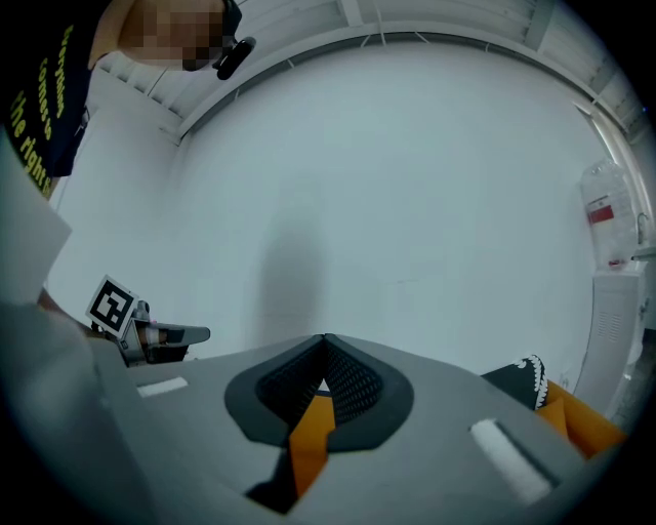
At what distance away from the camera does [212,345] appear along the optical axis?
2.172 ft

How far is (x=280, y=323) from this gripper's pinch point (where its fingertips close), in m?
0.502

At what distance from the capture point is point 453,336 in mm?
366

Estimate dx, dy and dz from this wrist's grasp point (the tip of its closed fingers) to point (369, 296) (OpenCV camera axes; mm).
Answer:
(132, 59, 351)

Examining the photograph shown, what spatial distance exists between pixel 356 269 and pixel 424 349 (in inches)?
13.04

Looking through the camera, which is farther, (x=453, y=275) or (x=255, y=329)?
(x=255, y=329)

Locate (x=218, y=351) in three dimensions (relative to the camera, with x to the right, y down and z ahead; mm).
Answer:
(-577, 479, 645)

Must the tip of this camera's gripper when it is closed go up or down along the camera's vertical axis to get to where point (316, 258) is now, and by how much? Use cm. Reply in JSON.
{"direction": "up", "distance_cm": 5.8}

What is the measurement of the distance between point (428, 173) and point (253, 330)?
0.885 meters

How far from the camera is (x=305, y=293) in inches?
20.49

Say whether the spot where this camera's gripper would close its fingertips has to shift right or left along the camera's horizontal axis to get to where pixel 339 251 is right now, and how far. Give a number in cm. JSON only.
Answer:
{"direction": "right", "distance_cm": 4.3}

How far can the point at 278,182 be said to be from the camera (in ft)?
1.969

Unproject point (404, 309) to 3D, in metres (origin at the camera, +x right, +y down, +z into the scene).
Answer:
(0.225, 0.146, 0.423)

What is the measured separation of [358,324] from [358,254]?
219 mm

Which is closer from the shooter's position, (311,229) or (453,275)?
(453,275)

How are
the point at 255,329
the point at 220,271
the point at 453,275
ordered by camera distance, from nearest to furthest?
the point at 453,275
the point at 255,329
the point at 220,271

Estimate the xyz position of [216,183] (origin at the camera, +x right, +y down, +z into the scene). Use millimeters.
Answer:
(-664, -459, 747)

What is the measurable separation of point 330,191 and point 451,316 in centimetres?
56.8

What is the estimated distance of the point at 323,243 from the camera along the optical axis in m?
0.517

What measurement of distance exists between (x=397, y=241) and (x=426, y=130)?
0.471 metres

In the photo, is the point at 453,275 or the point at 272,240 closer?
the point at 453,275

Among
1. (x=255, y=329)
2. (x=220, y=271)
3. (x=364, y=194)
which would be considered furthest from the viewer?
(x=220, y=271)

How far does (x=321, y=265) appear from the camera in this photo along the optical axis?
51.3 cm

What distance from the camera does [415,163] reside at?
0.441m

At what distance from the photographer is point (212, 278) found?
2.233 feet

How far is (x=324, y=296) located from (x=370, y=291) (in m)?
0.150

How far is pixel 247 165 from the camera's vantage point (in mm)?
676
